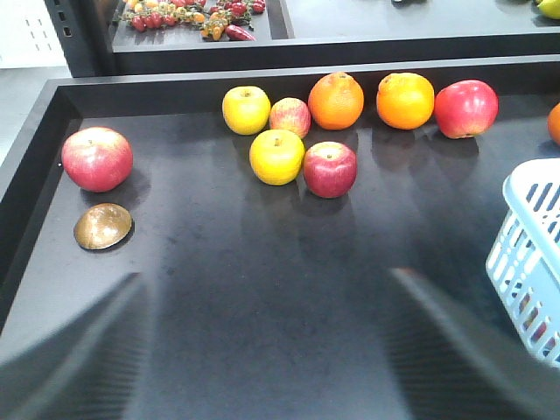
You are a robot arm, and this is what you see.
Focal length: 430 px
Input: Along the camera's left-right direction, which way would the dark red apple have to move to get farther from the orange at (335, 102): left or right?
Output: Right
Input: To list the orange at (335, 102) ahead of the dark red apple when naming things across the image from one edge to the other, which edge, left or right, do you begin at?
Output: Left
